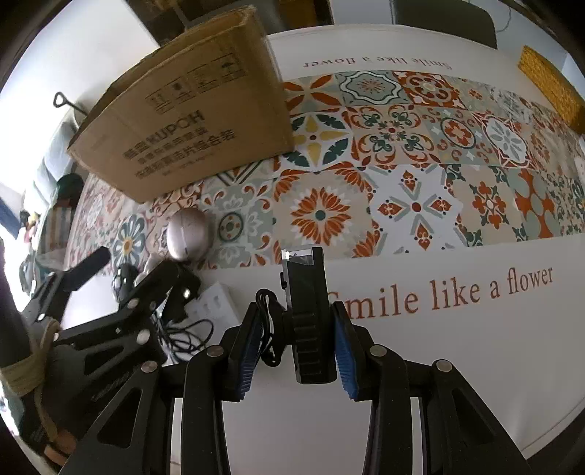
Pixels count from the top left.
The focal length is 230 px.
| the spot at (270, 247) observed depth (mm) | 207 |
| the spot at (248, 329) depth value (mm) | 93 |
| depth of the spot at (298, 423) (mm) | 157 |
| the box at pixel (190, 124) distance to camera (mm) | 160 |
| Euclidean distance the spot at (270, 247) to the box at pixel (190, 124) (mm) | 137 |
| Euclidean the spot at (248, 329)–the spot at (342, 184) (mm) | 164 |
| camera-to-spot at (271, 202) distance (mm) | 220 |
